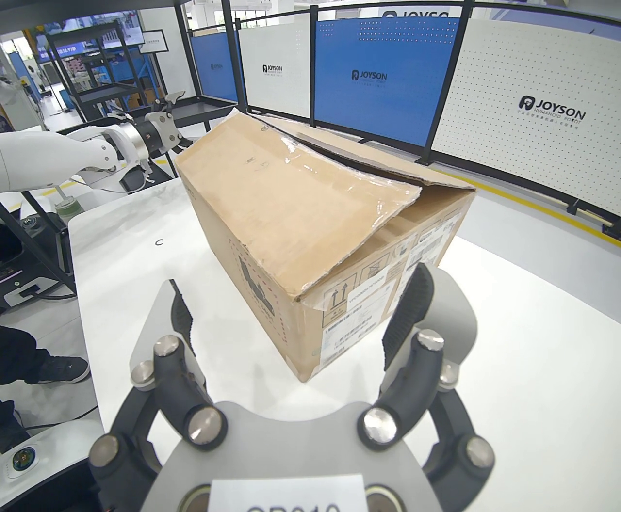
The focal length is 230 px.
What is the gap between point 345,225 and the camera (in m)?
0.167

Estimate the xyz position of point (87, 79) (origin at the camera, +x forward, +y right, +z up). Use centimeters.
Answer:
(186.7, -186.8, 157.0)

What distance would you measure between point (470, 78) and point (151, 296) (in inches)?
97.97

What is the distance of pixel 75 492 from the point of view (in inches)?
15.36

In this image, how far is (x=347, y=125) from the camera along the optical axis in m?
2.622

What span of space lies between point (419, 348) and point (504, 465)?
0.267m

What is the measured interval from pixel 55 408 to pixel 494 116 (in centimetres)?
292.2

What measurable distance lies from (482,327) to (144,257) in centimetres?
54.5

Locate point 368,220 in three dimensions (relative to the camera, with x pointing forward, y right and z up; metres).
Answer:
(0.163, 0.047, 0.025)

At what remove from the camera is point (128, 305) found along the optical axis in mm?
349

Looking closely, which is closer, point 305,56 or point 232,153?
point 232,153

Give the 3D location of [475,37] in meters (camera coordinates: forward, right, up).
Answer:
(1.512, 1.272, 1.617)

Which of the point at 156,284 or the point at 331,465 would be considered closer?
the point at 331,465

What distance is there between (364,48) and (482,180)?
1617mm

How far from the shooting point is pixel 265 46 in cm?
278.3

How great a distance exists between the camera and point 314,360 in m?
0.238

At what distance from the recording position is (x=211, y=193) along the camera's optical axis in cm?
24.0

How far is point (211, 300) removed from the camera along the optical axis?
351 millimetres

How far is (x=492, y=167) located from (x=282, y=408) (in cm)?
247.0

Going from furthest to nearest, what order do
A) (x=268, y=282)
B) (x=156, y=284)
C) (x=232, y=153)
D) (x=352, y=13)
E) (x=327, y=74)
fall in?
(x=327, y=74)
(x=352, y=13)
(x=156, y=284)
(x=232, y=153)
(x=268, y=282)

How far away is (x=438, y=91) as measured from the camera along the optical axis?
1863 mm

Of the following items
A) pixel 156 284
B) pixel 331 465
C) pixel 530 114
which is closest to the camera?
pixel 331 465
